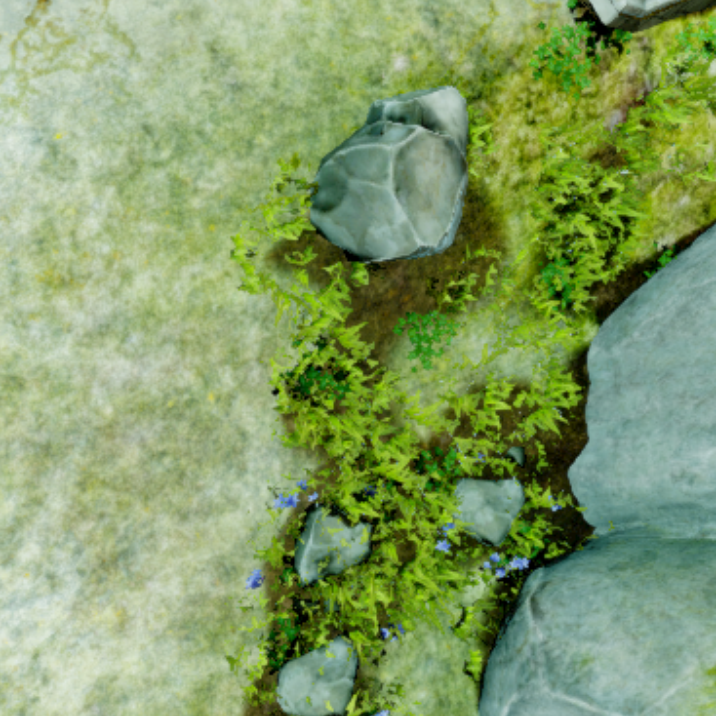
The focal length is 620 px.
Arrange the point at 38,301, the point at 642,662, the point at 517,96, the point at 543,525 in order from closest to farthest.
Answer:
1. the point at 642,662
2. the point at 38,301
3. the point at 517,96
4. the point at 543,525

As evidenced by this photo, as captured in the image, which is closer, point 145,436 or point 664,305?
point 145,436

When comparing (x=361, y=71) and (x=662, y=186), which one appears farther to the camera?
(x=662, y=186)

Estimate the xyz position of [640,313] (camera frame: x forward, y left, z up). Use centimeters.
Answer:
(554, -255, 42)

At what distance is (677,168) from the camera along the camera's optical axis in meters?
5.66

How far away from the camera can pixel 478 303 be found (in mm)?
5622

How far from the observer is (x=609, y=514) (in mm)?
5505

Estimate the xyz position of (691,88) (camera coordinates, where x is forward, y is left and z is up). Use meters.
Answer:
(5.34, -2.98, 2.41)

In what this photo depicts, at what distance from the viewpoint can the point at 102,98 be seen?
171 inches

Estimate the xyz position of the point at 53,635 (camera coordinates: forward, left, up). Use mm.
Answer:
(4558, 2119, -1915)

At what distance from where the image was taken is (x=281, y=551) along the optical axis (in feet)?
16.9

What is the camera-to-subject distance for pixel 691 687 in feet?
12.5

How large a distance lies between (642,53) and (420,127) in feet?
8.58

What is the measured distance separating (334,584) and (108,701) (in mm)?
1788

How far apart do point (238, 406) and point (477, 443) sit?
2087mm

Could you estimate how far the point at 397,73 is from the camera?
482 cm

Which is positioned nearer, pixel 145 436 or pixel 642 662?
pixel 642 662

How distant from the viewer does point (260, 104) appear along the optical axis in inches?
181

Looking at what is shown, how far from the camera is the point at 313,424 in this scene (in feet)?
16.8

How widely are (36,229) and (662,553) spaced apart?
17.0 ft

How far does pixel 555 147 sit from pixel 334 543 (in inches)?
151

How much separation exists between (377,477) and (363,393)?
76 cm

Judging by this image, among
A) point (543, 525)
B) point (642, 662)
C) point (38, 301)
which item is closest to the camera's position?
point (642, 662)
